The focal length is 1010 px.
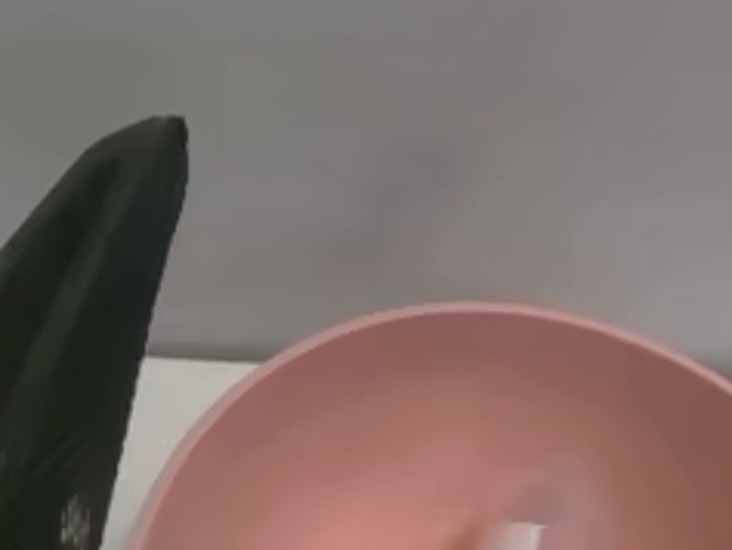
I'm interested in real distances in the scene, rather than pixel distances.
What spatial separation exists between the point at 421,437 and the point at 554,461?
3.3 centimetres

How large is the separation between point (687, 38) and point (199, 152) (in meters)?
0.12

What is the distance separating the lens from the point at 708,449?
223mm

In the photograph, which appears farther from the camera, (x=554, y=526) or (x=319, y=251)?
(x=319, y=251)

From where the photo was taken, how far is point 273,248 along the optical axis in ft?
0.91

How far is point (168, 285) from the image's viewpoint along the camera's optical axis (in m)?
0.28

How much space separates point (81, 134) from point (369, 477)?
0.11 m

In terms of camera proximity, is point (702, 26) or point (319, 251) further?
point (319, 251)

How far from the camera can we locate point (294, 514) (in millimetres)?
223

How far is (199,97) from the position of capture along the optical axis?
0.24m

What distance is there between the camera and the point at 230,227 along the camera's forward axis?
0.27 meters

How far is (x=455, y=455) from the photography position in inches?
9.42

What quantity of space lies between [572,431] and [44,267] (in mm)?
166

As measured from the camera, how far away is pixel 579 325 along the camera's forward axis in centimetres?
22.3

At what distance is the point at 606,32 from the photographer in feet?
0.75

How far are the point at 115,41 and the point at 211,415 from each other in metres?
0.09

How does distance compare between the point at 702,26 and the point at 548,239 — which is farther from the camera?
the point at 548,239

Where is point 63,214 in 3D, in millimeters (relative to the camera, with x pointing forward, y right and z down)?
(101, -30, -6)

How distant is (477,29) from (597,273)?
0.09 meters

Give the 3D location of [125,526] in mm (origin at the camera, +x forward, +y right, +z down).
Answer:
(264, -61, 64)

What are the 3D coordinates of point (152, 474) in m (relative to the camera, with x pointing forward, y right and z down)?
(0.277, -0.057, 0.053)

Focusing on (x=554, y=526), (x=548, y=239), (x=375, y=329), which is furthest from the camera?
(x=548, y=239)

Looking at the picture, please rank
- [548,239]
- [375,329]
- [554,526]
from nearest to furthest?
[375,329], [554,526], [548,239]
